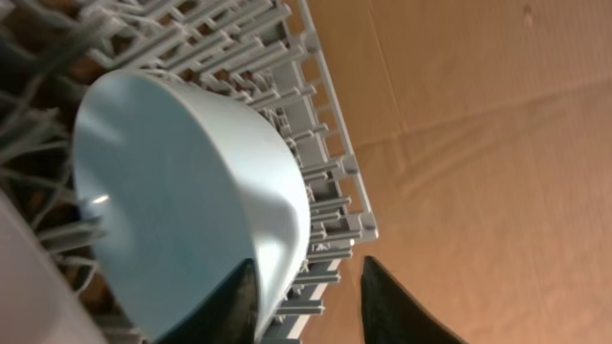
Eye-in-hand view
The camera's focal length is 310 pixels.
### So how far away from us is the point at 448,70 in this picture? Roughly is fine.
47cm

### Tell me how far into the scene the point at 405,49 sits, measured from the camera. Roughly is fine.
48cm

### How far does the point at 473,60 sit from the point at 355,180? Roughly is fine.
25cm

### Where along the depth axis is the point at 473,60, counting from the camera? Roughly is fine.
45cm

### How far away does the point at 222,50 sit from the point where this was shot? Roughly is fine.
33cm

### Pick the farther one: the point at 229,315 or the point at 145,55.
the point at 145,55

